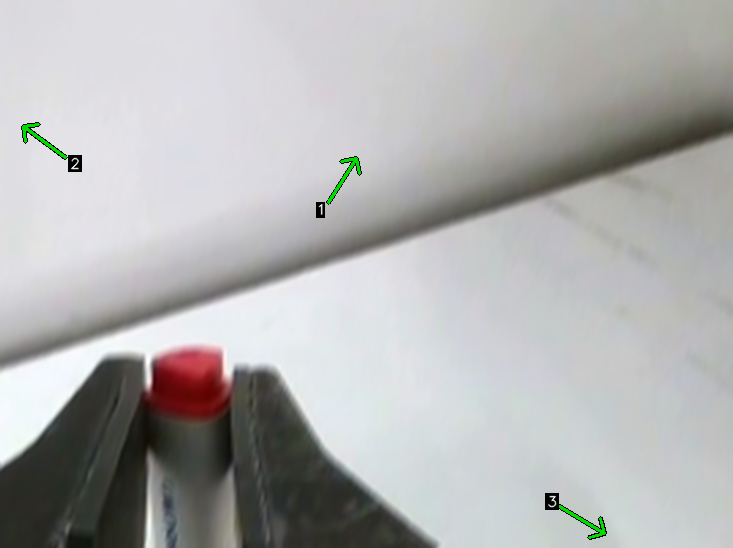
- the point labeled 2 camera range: 32 centimetres.
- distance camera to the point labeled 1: 43 centimetres.
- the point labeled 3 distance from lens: 44 centimetres.
